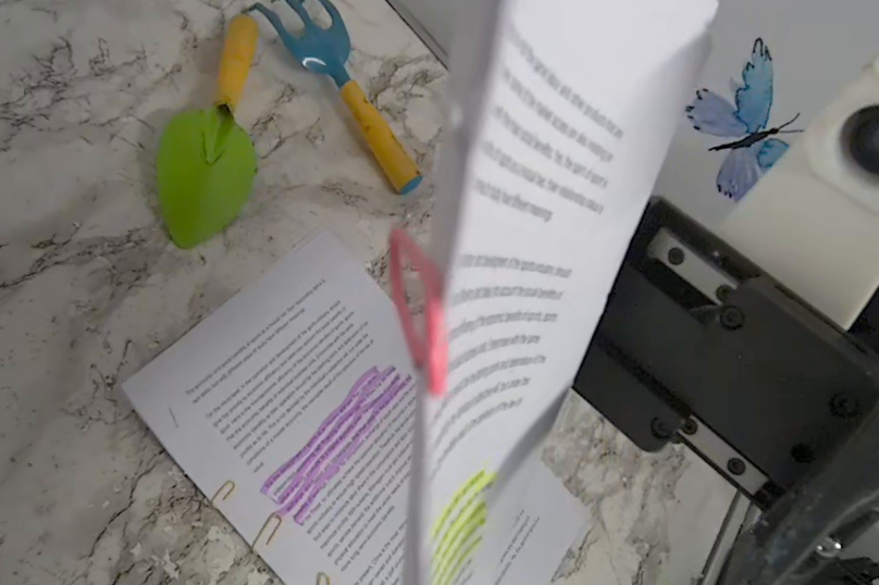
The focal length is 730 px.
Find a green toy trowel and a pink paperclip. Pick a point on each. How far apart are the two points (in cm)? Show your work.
Green toy trowel: pixel (209, 154), depth ≈ 53.6 cm
Pink paperclip: pixel (433, 312), depth ≈ 8.6 cm
Gap in the image plane ≈ 17.7 cm
Depth gap = 53.6 − 8.6 = 45.0 cm
Straight-line distance = √(gap in the image plane² + depth gap²) = √(17.7² + 45.0²) = 48.4 cm
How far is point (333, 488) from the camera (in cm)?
49.6
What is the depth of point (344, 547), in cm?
48.2
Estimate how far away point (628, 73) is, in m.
0.12
